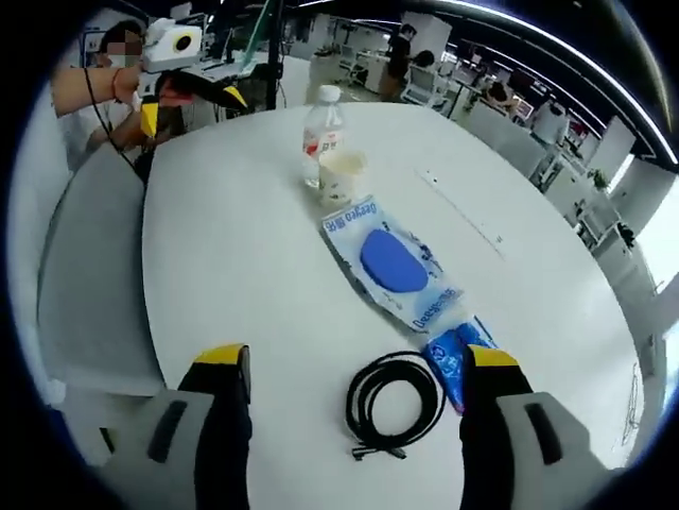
Query: Relative to the camera, is pixel (245, 262) nearer than pixel (498, 148)?
Result: yes
Query: Is the point at (389, 261) nearer the camera than the point at (464, 210) is?
Result: yes
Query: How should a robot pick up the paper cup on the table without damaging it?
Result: Grip it gently around the sides so the paper doesn't get crushed.
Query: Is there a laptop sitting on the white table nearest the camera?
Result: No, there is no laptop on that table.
Query: Please identify which of pixel (347, 345) and pixel (257, 394) is nearest the camera.
Result: pixel (257, 394)
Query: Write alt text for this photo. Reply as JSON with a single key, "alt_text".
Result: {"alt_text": "Fisheye view of a white table in an office, holding a clear bottle, a paper cup, a wipes packet and a coiled black cable, with gripper jaws in the foreground."}
